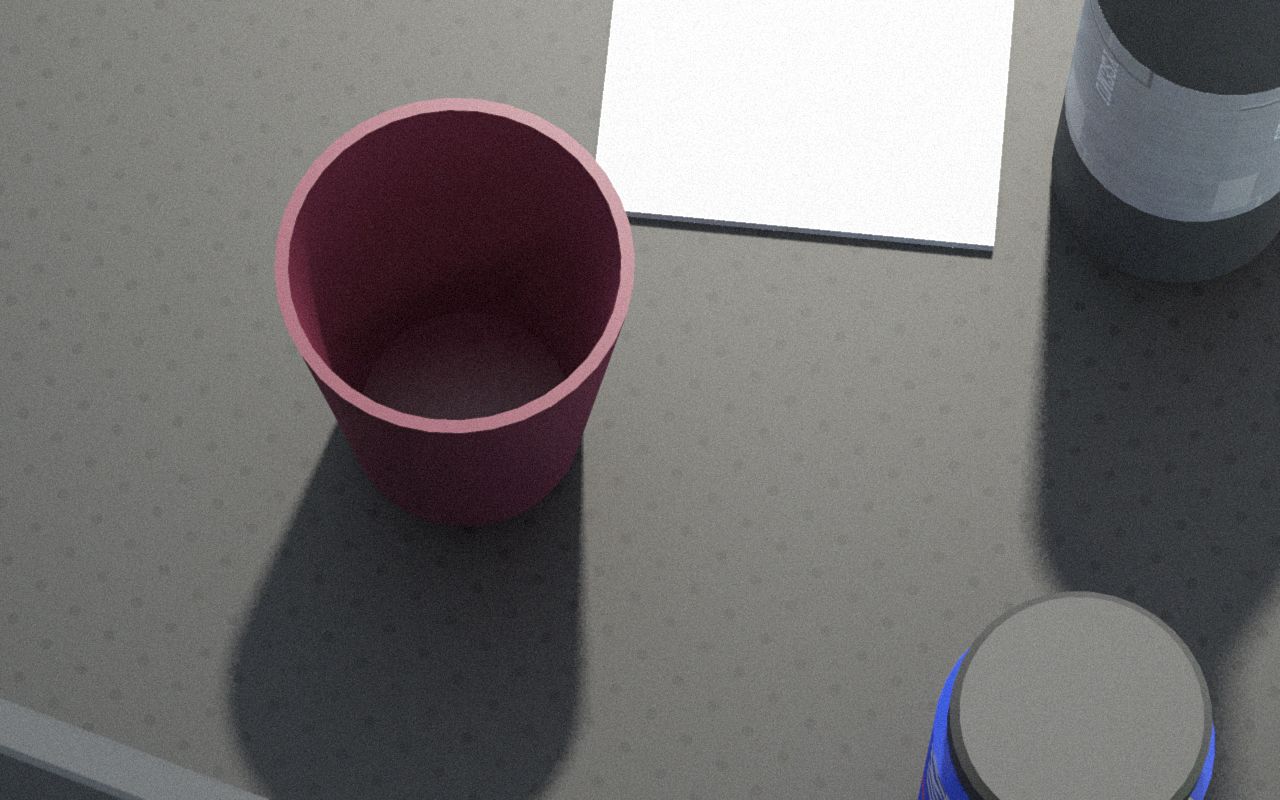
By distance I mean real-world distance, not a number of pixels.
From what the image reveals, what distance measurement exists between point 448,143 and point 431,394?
8.7cm

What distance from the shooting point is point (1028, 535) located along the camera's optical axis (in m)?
1.238

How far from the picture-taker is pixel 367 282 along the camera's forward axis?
3.991ft

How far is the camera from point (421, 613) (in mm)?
1230

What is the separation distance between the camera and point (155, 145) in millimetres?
1271

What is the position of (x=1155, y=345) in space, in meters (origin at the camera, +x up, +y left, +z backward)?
(0.013, -0.125, -1.254)

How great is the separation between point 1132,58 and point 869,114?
0.417 ft

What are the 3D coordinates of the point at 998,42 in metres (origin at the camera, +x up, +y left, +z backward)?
(0.088, -0.089, -1.278)

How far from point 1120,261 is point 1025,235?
0.97 inches

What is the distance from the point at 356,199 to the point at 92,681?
136 millimetres

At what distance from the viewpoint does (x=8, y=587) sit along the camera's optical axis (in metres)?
1.232

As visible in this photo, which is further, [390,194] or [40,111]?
[40,111]

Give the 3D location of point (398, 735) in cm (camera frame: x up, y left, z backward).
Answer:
(-7.9, 5.7, -122.0)

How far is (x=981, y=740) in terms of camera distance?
3.665 ft

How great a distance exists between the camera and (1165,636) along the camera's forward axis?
1.126 metres

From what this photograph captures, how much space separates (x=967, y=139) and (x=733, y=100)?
0.058m

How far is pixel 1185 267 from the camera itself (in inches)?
49.23

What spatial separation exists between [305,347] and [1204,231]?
22.6 cm

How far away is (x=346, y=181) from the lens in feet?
3.849

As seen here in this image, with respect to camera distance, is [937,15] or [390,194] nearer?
[390,194]
